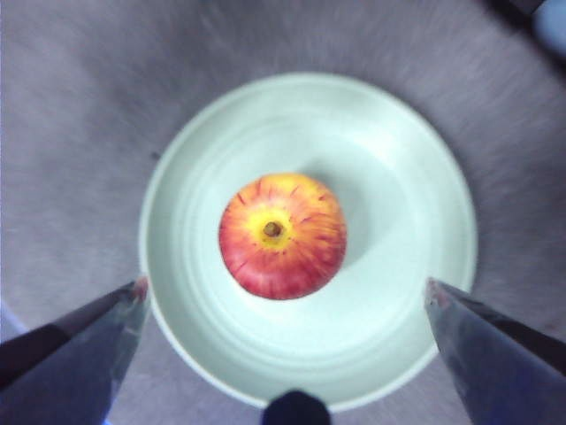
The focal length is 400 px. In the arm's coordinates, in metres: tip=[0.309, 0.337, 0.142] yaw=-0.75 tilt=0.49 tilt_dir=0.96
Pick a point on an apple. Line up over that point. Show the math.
Apple: at (281, 235)
Going straight down, the gripper lands at: (297, 279)
Gap right in the image ≈ -0.008 m
Gap up in the image ≈ 0.022 m
Image right, in the arm's axes = (cos(yaw), sin(yaw)) = (cos(-0.75), sin(-0.75)) = (0.732, -0.682)
Image up, in the arm's axes = (-sin(yaw), cos(yaw)) = (0.682, 0.732)
Move = gap right × image right + gap up × image up = -0.008 × (0.732, -0.682) + 0.022 × (0.682, 0.732) = (0.009, 0.022) m
Goal = tip + move = (0.309, 0.337) + (0.009, 0.022) = (0.318, 0.359) m
Distance to move = √(0.009² + 0.022²) = 0.024 m
Lined up to begin with (within 0.02 m)? 0.024 ≥ 0.02, so no
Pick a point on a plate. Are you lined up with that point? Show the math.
Plate: at (233, 331)
Going straight down, the gripper lands at: (297, 279)
Gap right in the image ≈ -0.044 m
Gap up in the image ≈ -0.037 m
Image right, in the arm's axes = (cos(yaw), sin(yaw)) = (cos(-0.75), sin(-0.75)) = (0.732, -0.682)
Image up, in the arm's axes = (-sin(yaw), cos(yaw)) = (0.682, 0.732)
Move = gap right × image right + gap up × image up = -0.044 × (0.732, -0.682) + (-0.037) × (0.682, 0.732) = (-0.057, 0.003) m
Goal = tip + move = (0.309, 0.337) + (-0.057, 0.003) = (0.252, 0.340) m
Distance to move = √((-0.057)² + 0.003²) = 0.057 m
Lined up (within 0.02 m)? 0.057 ≥ 0.02, so no
